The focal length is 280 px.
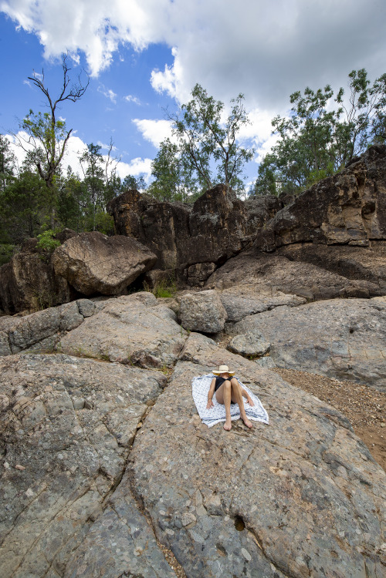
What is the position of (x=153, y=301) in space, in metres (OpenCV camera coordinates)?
(-1.01, 0.32, 7.13)

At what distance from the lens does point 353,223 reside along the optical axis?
7738 millimetres

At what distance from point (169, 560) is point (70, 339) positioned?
4.23 meters

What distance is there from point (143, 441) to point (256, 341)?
3.16 m

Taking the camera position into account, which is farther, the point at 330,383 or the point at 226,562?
the point at 330,383

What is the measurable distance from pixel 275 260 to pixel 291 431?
6.25 m

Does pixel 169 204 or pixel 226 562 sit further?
pixel 169 204

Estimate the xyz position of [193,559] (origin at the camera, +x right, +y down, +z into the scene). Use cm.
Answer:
(0, 181, 187)

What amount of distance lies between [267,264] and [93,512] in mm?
7390

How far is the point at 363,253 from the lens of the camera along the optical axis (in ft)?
24.0

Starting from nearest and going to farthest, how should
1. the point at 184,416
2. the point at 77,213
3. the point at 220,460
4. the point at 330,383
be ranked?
the point at 220,460
the point at 184,416
the point at 330,383
the point at 77,213

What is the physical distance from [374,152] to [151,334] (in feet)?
27.6

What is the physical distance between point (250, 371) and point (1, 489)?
10.0 feet

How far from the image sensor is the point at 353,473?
2492 mm

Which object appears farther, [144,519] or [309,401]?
[309,401]

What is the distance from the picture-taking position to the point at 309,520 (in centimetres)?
204

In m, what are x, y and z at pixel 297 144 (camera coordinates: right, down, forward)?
(8.18, -11.32, 22.02)

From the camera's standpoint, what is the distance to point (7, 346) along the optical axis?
5.97 metres

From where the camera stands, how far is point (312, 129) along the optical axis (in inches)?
814

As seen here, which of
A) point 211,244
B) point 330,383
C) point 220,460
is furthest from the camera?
point 211,244

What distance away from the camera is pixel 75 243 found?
27.7 feet

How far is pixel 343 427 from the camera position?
3172 mm

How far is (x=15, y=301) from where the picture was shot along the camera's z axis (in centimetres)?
966
